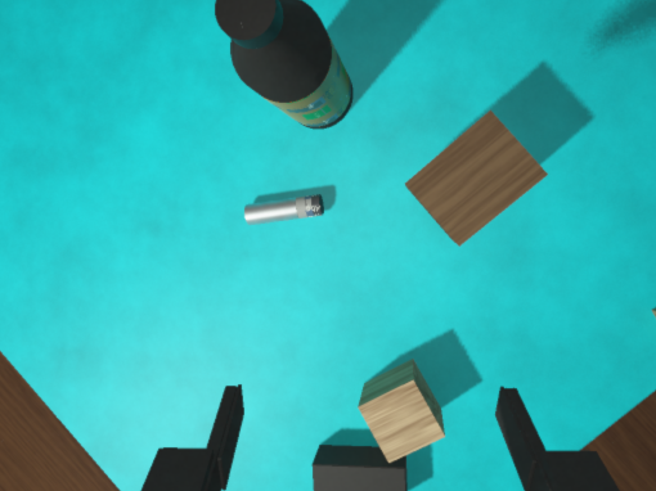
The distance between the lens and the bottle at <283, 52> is 9 inches.
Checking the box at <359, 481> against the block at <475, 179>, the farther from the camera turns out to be the box.
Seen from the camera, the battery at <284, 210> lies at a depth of 15 inches.
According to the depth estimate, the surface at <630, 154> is 14 inches from the camera.
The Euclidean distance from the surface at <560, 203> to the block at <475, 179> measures 4 inches.
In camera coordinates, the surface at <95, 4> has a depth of 16 inches.
